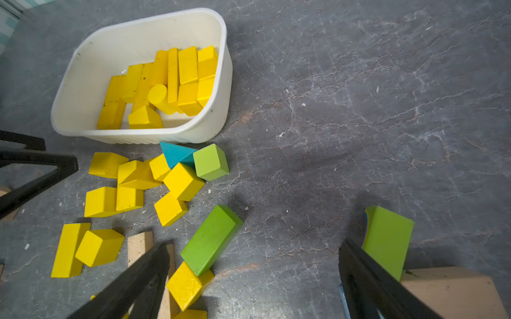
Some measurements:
[request] How much reach is still needed along the approach axis to get level with the long green block at column 211, row 240?
1: 6.4 centimetres
2: 13.8 centimetres
3: 20.3 centimetres
4: 9.4 centimetres
[reply] 1
[request] Horizontal alignment with the long green block at column 211, row 240 requires moving which way, left or right?
1: left
2: right
[reply] 1
